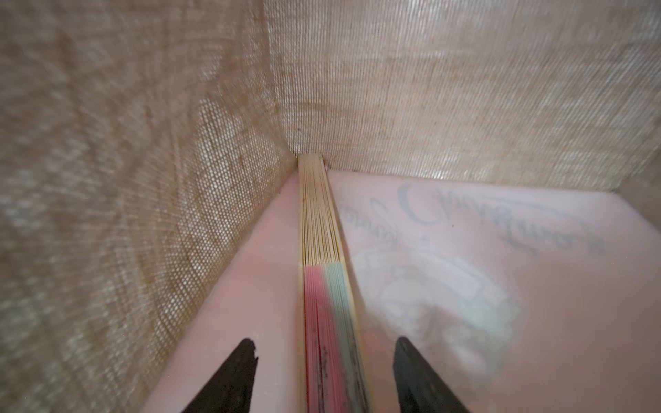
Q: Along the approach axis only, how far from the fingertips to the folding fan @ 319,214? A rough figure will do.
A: 0.09 meters
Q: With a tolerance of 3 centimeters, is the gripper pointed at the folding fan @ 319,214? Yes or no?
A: Yes
